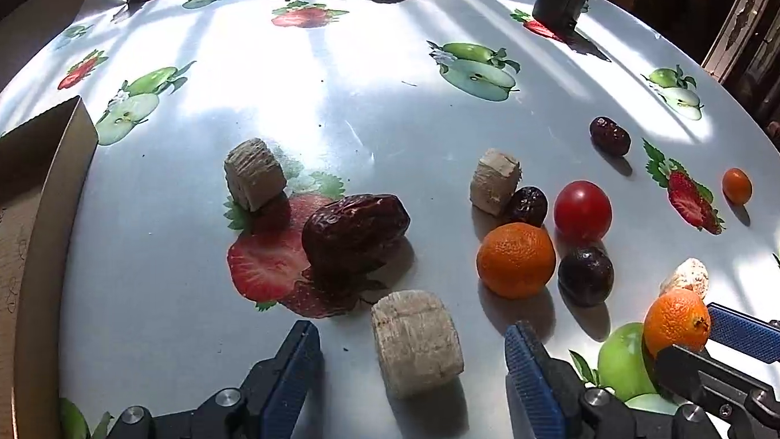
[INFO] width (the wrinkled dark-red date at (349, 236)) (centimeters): 3.0
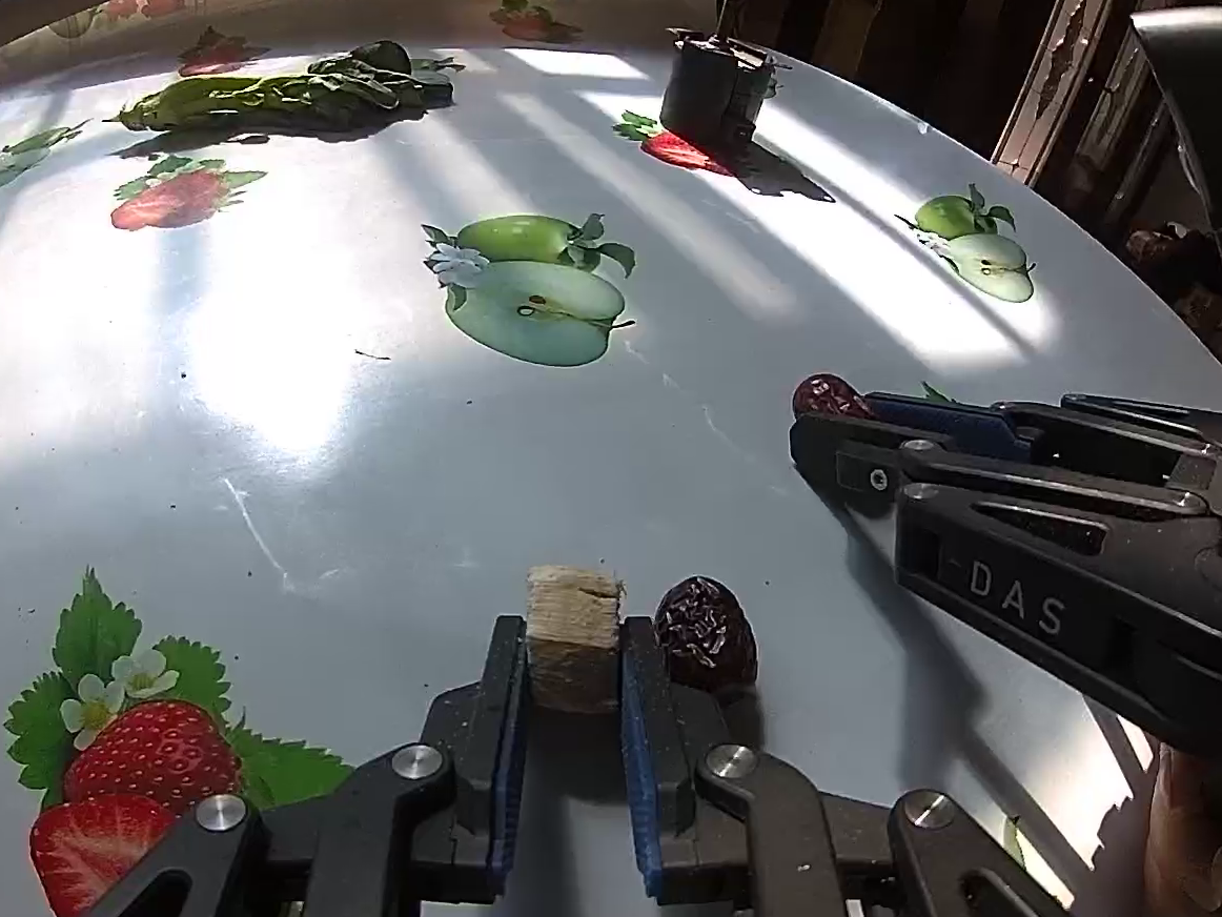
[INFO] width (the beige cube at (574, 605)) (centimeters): 1.5
